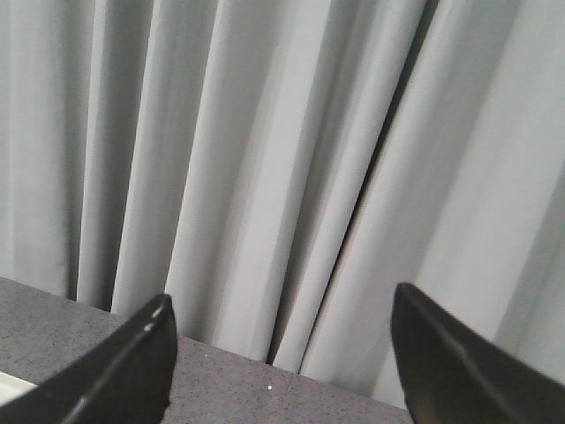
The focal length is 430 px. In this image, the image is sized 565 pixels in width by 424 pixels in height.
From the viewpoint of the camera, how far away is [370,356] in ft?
2.228

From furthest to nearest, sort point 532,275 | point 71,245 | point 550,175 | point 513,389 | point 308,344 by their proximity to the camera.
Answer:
point 71,245
point 308,344
point 532,275
point 550,175
point 513,389

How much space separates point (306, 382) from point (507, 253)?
33.7 cm

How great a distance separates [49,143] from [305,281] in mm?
447

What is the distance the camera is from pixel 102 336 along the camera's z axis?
2.137 feet

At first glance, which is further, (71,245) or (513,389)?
(71,245)

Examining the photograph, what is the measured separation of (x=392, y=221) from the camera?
1.993 feet

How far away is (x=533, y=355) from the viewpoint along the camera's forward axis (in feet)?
2.089

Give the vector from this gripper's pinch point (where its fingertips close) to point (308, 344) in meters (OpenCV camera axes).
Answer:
(0.041, 0.185, 0.550)

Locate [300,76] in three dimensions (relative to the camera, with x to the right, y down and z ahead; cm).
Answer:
(2.8, -16.8, 58.3)

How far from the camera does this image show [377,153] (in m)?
0.611

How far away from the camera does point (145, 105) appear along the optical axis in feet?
2.072

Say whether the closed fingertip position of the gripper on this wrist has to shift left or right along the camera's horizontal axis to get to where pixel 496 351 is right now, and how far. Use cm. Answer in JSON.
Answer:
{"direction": "right", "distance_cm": 3.7}

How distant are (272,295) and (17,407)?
0.596 m

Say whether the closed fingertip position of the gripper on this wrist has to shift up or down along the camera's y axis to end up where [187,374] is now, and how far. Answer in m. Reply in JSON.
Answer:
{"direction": "down", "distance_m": 0.209}

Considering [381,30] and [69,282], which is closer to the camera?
[381,30]

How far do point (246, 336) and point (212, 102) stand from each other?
1.167 feet

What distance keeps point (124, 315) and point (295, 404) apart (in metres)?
0.323

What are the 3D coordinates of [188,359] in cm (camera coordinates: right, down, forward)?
(-13.4, 23.3, 64.4)

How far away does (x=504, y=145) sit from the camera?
573 millimetres

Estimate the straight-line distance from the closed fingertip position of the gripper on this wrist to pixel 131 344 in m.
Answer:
0.045

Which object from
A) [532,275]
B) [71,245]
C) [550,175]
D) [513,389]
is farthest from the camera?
[71,245]

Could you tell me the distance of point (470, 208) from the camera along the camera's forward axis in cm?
60.2

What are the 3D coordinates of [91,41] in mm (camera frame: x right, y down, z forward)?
(-287, -244, 669)

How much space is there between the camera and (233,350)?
693mm

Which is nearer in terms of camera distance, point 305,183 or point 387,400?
point 305,183

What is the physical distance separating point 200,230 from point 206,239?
1.9cm
